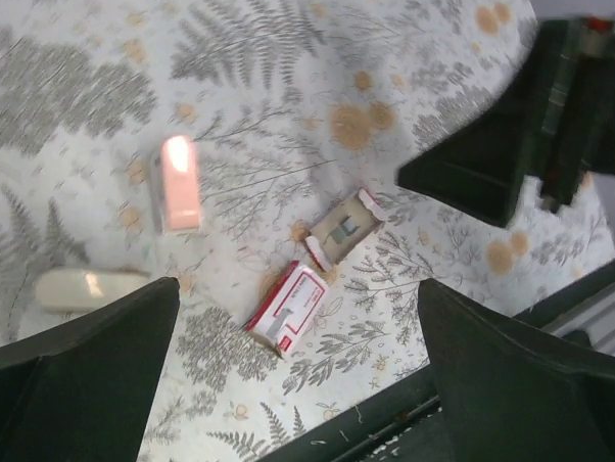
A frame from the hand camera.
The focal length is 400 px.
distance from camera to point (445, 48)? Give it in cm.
46.1 centimetres
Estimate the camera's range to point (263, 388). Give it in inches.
11.7 inches
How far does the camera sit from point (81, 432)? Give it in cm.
8.6 centimetres
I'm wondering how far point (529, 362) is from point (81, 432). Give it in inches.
3.8 inches
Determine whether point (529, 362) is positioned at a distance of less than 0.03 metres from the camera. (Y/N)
N
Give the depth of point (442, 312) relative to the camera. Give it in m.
0.125 metres
